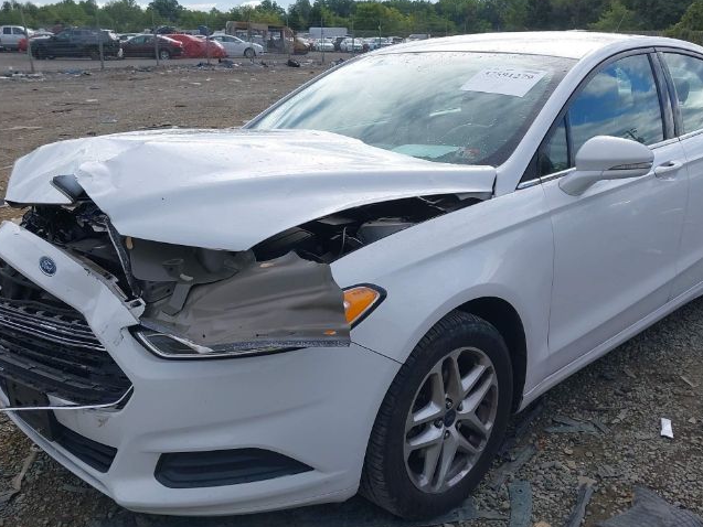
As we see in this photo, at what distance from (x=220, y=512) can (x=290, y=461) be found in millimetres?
275

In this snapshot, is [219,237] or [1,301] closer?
[219,237]

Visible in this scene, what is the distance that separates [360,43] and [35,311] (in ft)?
143

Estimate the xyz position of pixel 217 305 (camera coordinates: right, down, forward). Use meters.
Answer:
(-0.39, 0.13, 2.19)

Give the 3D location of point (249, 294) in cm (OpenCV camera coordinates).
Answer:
(-30, 9, 220)

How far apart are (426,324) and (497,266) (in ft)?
1.46

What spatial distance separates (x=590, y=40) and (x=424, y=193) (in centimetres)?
173

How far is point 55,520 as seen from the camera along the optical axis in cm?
276

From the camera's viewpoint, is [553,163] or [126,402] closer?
[126,402]

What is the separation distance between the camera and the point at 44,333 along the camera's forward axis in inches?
97.8

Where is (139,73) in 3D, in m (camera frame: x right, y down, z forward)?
(-6.95, -6.24, 24.53)

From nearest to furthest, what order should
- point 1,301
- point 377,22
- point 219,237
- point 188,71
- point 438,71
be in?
1. point 219,237
2. point 1,301
3. point 438,71
4. point 188,71
5. point 377,22

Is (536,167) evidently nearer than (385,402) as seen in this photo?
No

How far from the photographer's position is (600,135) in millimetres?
3425

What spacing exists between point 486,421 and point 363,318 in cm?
89

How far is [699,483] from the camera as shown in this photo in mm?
3002

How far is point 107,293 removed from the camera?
2349 mm

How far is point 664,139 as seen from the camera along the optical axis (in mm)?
3813

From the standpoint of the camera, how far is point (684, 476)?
3044 mm

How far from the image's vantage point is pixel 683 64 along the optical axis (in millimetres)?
4202

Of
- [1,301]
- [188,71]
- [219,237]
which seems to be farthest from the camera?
[188,71]

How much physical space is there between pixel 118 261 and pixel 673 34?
2056 inches

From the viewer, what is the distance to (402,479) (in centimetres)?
252
